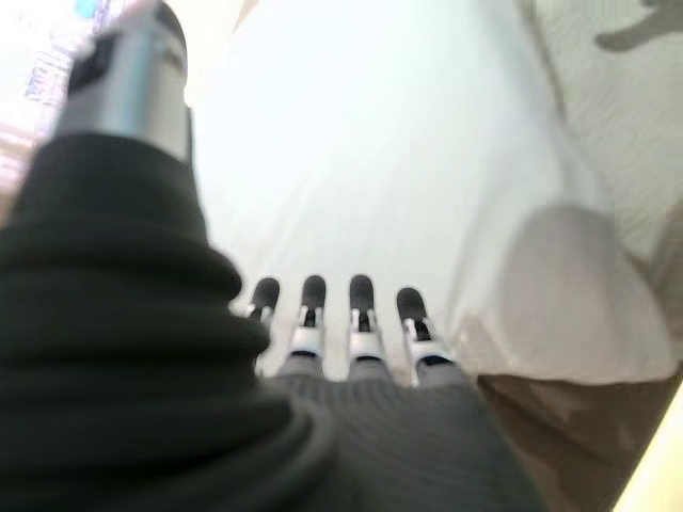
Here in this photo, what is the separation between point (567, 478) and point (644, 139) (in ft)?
1.210

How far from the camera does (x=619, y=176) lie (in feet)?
1.126

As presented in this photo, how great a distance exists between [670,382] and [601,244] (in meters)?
0.185

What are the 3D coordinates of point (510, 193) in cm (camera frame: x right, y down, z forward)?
(17.7, -3.8, 31.2)

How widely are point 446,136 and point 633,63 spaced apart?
7.94 inches

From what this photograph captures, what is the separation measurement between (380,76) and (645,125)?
0.904ft

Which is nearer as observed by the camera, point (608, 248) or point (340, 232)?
point (608, 248)

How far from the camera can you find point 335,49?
51.5 cm

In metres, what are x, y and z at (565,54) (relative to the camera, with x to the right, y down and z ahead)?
(0.263, -0.191, 0.366)

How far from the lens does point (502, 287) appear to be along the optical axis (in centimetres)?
30.5

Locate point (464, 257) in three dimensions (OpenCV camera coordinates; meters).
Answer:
(0.139, 0.021, 0.318)

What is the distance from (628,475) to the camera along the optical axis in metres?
0.350

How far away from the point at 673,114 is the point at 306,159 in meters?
0.400

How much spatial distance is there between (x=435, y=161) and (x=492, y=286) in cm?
13.5

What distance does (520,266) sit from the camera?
0.303 metres

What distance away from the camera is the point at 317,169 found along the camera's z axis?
47.5 cm

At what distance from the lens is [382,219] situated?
0.377 m

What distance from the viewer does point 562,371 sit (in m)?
0.315

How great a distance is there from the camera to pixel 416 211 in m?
0.352
